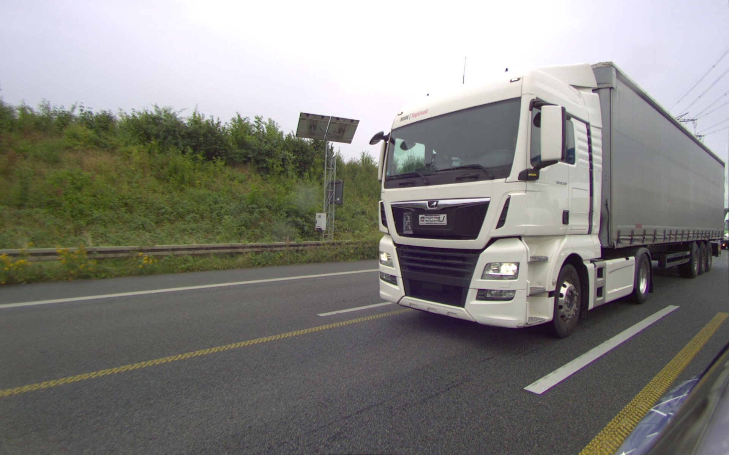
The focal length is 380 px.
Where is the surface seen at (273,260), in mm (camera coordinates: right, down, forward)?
(-3019, 1268, 13184)

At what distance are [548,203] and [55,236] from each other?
1391 centimetres

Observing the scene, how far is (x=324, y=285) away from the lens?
29.3 feet

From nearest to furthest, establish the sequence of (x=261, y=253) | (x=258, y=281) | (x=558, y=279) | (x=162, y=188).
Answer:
(x=558, y=279), (x=258, y=281), (x=261, y=253), (x=162, y=188)

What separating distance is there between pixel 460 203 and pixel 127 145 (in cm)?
1921

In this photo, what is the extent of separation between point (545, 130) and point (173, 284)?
27.2 ft

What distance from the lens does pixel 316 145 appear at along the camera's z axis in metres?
27.5

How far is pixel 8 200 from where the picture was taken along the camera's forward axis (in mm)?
13032

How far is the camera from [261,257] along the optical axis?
515 inches

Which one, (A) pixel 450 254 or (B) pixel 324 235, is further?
(B) pixel 324 235

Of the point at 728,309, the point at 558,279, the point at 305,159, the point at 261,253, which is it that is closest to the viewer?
the point at 558,279

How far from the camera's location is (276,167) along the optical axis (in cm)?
2215

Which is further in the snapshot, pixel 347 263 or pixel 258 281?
pixel 347 263

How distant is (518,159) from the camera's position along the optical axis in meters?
4.36

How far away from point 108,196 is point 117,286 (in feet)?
27.3

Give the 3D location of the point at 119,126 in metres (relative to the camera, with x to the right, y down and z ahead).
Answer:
(-12.47, -4.84, 19.58)

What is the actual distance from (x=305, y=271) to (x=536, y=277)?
771cm

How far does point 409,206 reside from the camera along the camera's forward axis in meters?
5.55

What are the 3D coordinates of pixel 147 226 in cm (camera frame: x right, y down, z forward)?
(-823, 13, 1465)

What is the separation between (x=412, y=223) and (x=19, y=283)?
9.42m

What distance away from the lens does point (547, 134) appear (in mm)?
4281

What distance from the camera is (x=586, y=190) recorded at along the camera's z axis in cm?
535

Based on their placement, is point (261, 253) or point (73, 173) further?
point (73, 173)
